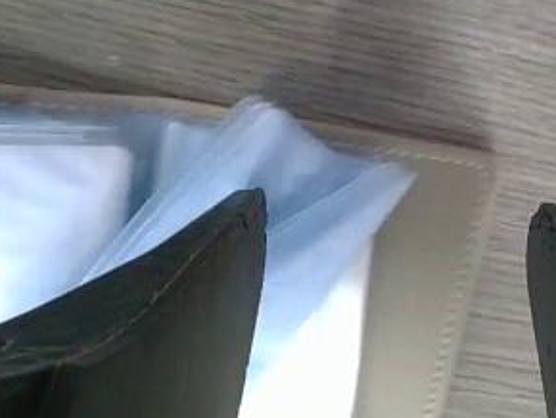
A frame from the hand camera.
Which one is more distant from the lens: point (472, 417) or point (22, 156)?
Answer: Point (472, 417).
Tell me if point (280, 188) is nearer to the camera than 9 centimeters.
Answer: No.
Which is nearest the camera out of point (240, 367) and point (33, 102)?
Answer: Point (240, 367).
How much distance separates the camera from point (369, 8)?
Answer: 15.1 centimeters.
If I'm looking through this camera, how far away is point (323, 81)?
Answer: 15.8 centimeters.
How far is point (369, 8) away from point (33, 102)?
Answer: 7.0 centimeters.
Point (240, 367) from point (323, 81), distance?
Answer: 6.0 centimeters.
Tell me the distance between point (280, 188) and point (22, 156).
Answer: 4.9 centimeters.
